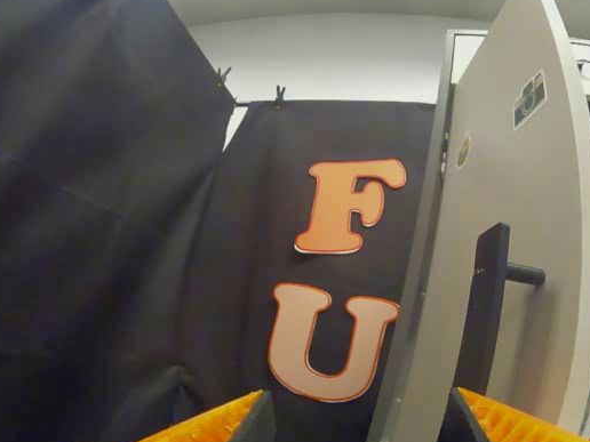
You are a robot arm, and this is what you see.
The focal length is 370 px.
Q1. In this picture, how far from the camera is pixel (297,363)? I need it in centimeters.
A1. 88.2 centimeters

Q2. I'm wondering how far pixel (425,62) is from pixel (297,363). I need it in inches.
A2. 55.9 inches

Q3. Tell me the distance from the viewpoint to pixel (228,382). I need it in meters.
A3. 0.892 meters

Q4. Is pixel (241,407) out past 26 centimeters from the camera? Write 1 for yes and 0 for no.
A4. 0

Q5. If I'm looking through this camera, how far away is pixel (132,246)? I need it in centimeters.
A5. 79.5 centimeters

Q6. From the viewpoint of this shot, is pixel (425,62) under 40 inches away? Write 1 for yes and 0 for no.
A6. 0

